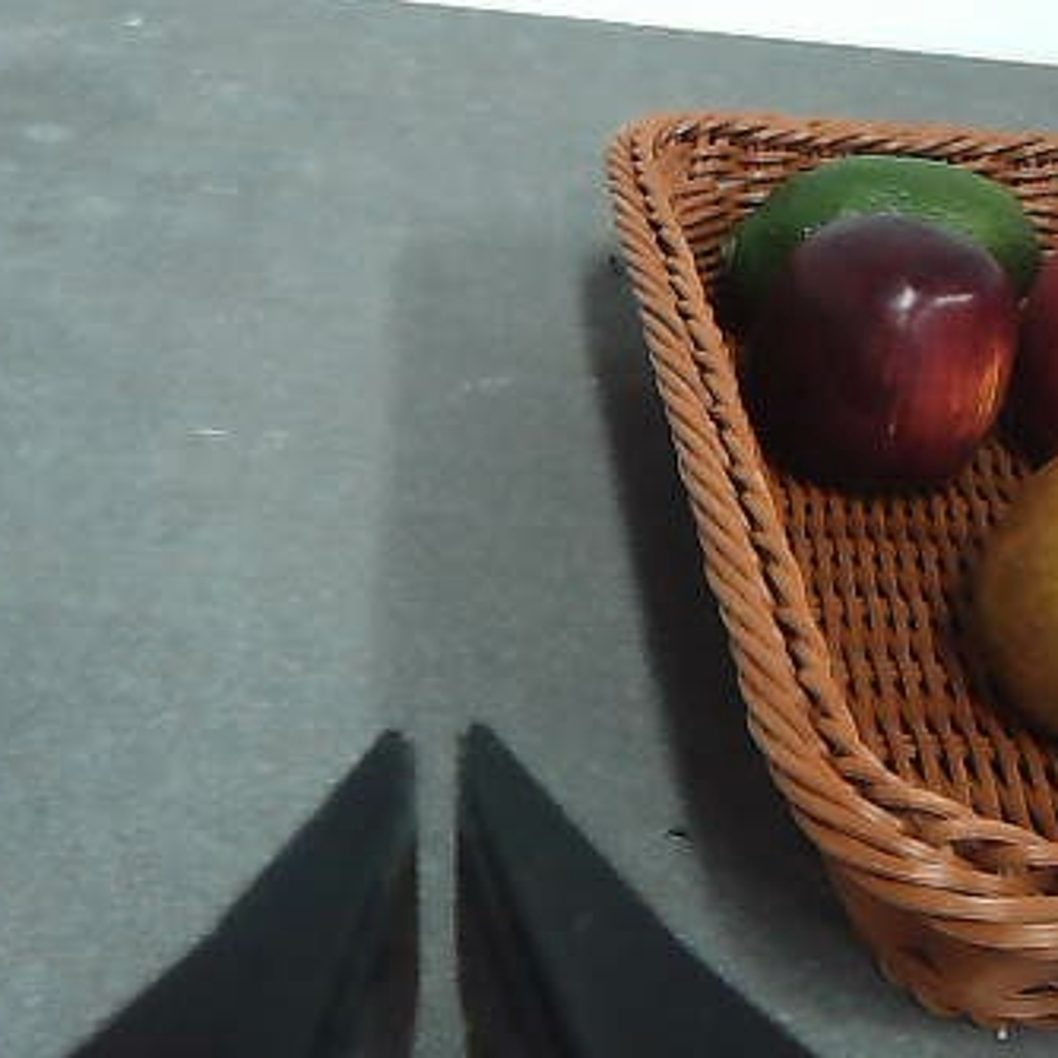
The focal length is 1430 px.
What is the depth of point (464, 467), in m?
0.372
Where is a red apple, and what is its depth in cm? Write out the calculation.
Pixel: (882, 327)
Endpoints: (882, 216), (882, 486)
Span in pixels = 486 − 216 = 270 px
Real span ≈ 6.6 cm
Distance from the camera = focal length × real span ÷ span in pixels = 1430 × 6.6 ÷ 270 = 35.0 cm
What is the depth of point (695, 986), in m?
0.082
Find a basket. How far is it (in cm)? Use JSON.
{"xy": [1024, 882], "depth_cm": 19.8}
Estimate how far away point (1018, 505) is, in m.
0.304
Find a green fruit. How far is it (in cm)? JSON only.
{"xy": [945, 194], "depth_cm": 38.9}
